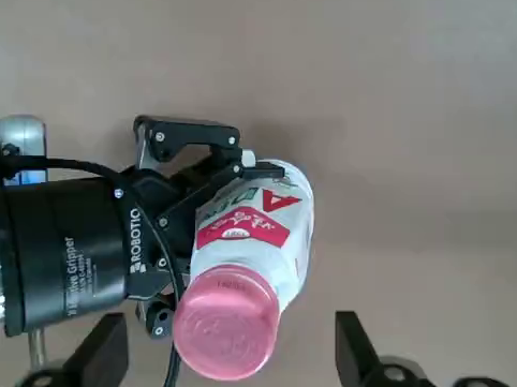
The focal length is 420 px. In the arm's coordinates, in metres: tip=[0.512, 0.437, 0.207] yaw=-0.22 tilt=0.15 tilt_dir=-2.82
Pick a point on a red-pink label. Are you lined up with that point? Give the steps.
Red-pink label: pixel (245, 223)
Where the gripper would land: (236, 312)
Offset right in the image ~ -0.004 m
Offset up in the image ~ 0.020 m
Image right, in the arm's axes = (cos(yaw), sin(yaw)) = (cos(-0.22), sin(-0.22)) = (0.976, -0.218)
Image up, in the arm's axes = (-sin(yaw), cos(yaw)) = (0.218, 0.976)
Move = offset right * image right + offset up * image up = -0.004 * (0.976, -0.218) + 0.020 * (0.218, 0.976) = (0.000, 0.020) m
Target = tip + move = (0.512, 0.437) + (0.000, 0.020) = (0.512, 0.457) m
Length of the move = sqrt(0.000**2 + 0.020**2) = 0.02000 m
Lined up (within 0.02 m)? 0.02000 >= 0.02, so no
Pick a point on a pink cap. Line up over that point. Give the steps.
Pink cap: pixel (227, 312)
Where the gripper would land: (236, 312)
Offset right in the image ~ -0.003 m
Offset up in the image ~ -0.001 m
Image right, in the arm's axes = (cos(yaw), sin(yaw)) = (cos(-0.22), sin(-0.22)) = (0.976, -0.218)
Image up, in the arm's axes = (-sin(yaw), cos(yaw)) = (0.218, 0.976)
Move = offset right * image right + offset up * image up = -0.003 * (0.976, -0.218) + (-0.001) * (0.218, 0.976) = (-0.003, 0.000) m
Target = tip + move = (0.512, 0.437) + (-0.003, 0.000) = (0.509, 0.437) m
Length of the move = sqrt((-0.003)**2 + 0.000**2) = 0.003 m
Lined up already (within 0.02 m)? 0.003 < 0.02, so yes
